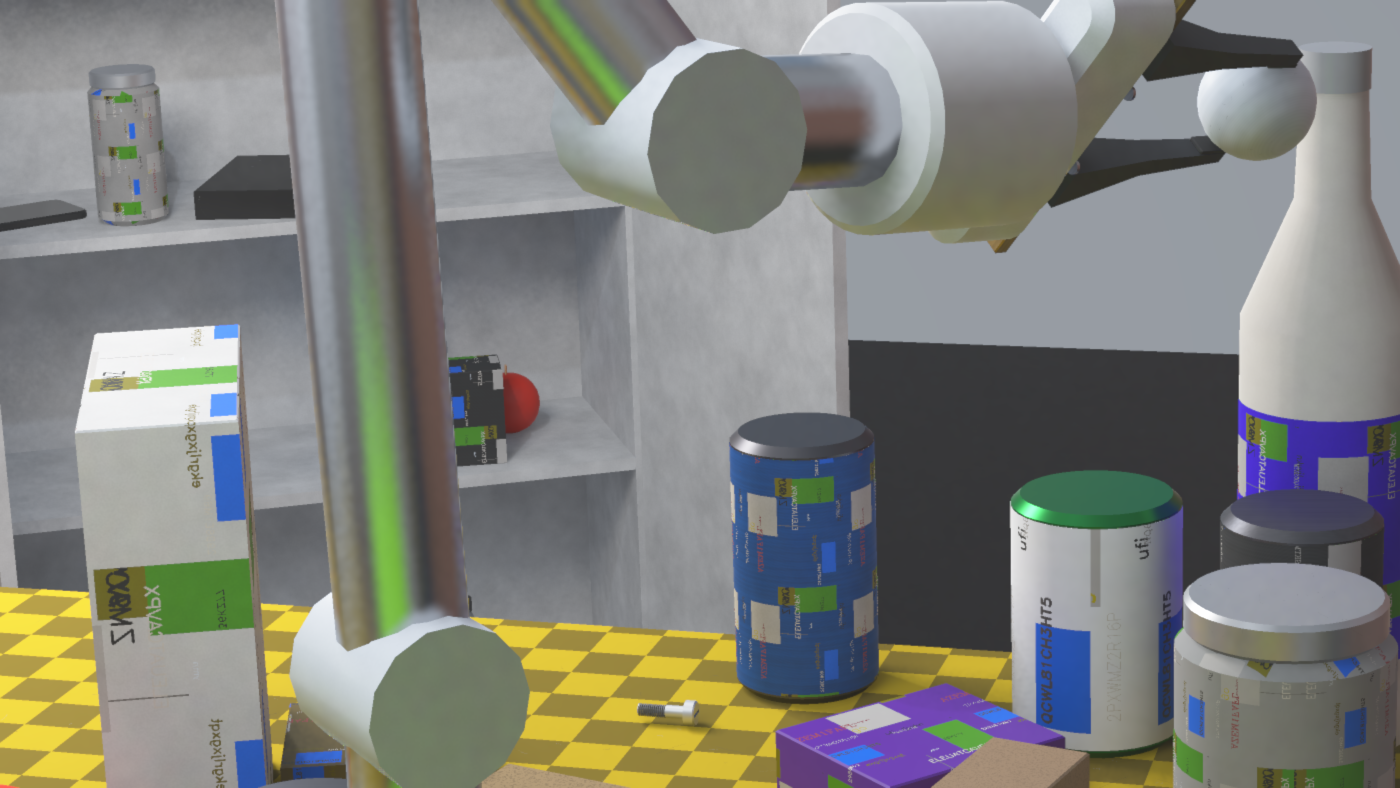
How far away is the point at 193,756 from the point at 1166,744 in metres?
0.428

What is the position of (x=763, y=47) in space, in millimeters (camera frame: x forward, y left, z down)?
(2834, -57, -313)

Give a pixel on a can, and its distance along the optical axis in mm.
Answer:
[1096, 608], 1332 mm

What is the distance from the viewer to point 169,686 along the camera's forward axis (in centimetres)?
120.6

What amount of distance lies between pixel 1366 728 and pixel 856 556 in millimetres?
315

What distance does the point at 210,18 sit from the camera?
3.201 meters

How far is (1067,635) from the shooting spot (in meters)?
1.339

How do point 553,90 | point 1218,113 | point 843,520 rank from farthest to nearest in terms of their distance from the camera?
1. point 553,90
2. point 843,520
3. point 1218,113

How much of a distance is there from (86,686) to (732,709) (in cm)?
31.1

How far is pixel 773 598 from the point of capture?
1415mm

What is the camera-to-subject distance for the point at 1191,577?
4462mm

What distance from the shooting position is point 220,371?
49.41 inches

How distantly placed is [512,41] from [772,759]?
2.003 meters

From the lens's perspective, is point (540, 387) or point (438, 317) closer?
point (438, 317)

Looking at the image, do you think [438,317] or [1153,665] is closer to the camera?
[438,317]

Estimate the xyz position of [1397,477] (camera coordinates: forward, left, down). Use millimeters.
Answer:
(1321, -294, 35)

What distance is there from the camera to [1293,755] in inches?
45.41

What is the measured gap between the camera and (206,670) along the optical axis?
3.960 feet
